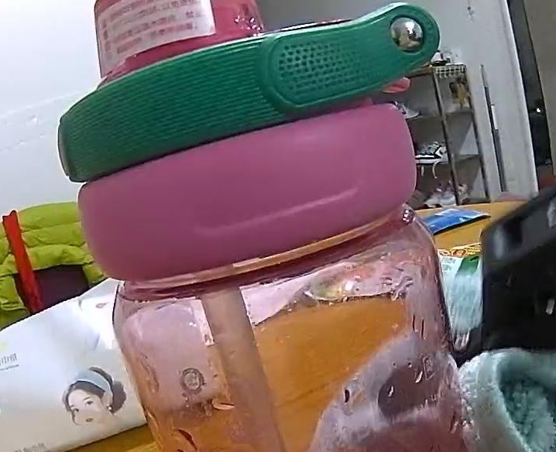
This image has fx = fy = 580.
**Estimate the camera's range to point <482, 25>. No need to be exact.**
3.38 m.

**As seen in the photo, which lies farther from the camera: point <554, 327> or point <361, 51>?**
Point <554, 327>.

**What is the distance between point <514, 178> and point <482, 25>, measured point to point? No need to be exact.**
1.02 m.

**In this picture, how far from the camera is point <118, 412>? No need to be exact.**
0.39 m.

